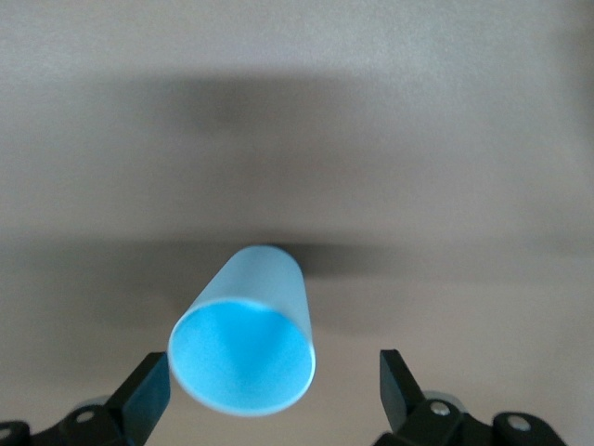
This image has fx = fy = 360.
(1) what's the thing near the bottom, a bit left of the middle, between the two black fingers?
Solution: a light blue cup
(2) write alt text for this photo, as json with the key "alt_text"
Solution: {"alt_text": "a light blue cup on a plain greyish-beige surface, with two black gripper fingers open at the bottom of the view"}
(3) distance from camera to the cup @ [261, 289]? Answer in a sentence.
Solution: I'd say 7.3 inches.
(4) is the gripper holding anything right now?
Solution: no, nothing
